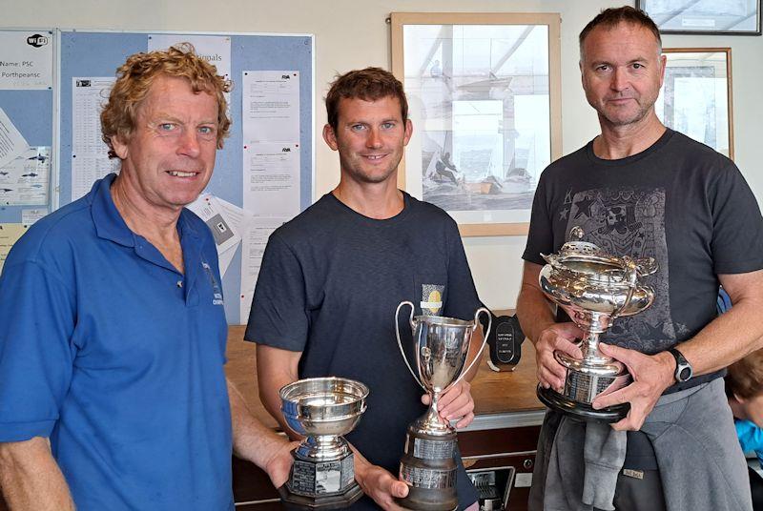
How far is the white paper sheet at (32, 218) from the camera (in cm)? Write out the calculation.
Endpoints: (21, 212), (48, 212)
Physical size ~ 11.6 cm
Size in the image = 48 - 21 = 27 px
Focal length ~ 630 px
Depth = focal length * physical size / size in the image = 630 * 11.6 / 27 = 270.7 cm
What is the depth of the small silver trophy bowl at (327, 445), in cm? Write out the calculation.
Endpoints: (323, 377), (323, 510)
Physical size ~ 26.7 cm
Size in the image = 510 - 377 = 133 px
Depth = focal length * physical size / size in the image = 630 * 26.7 / 133 = 126.5 cm
